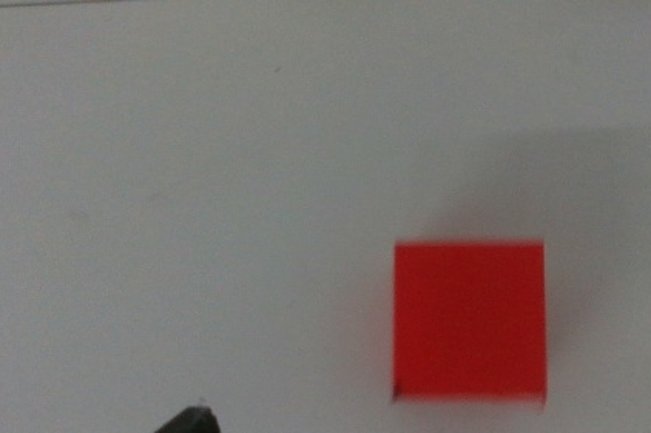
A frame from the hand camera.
Prompt: 3cm wide hole, the red cube pass or not
Answer yes or no.
Response: no

Prompt: What distance is the red cube from the camera at? I need it in centimetres.
Response: 22.8

